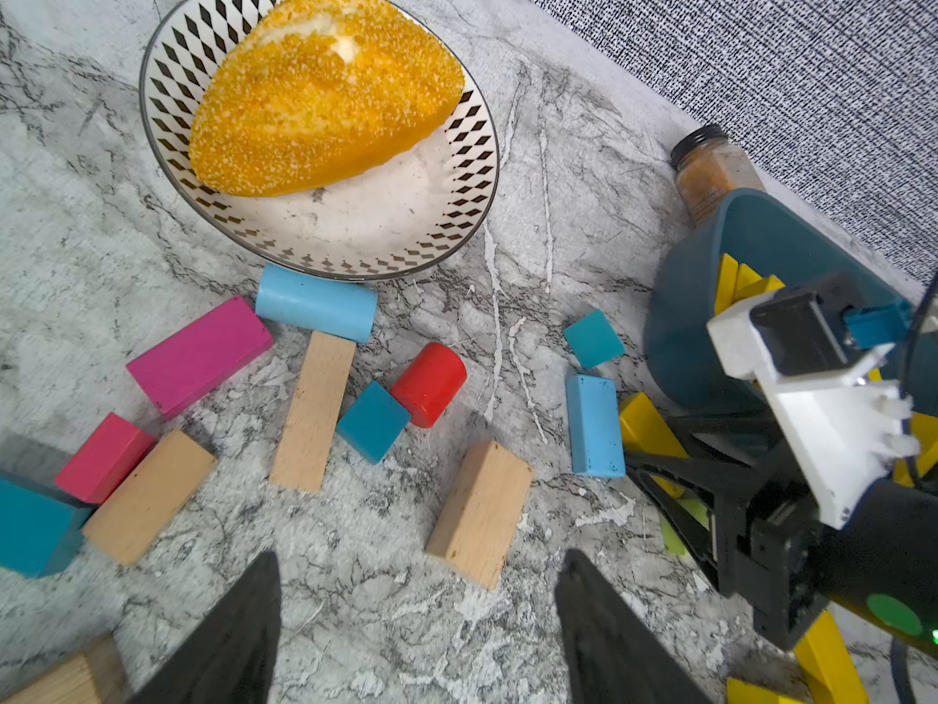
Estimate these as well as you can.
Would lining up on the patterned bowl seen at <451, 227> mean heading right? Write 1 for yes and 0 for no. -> 1
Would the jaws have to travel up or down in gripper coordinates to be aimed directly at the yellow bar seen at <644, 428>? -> down
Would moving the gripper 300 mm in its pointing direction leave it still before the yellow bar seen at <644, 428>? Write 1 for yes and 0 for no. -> 0
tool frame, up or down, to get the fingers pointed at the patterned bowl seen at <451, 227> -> up
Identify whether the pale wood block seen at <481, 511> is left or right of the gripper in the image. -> right
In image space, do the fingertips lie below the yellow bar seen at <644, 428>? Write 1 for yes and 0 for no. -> 1
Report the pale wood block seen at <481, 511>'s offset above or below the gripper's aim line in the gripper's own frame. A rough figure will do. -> down: 8 cm
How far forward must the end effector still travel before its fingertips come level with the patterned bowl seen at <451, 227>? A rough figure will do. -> 19 cm
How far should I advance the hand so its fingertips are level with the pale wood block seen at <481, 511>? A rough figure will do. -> 9 cm
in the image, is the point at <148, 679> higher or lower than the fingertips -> lower
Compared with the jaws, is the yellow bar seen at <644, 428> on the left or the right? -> right
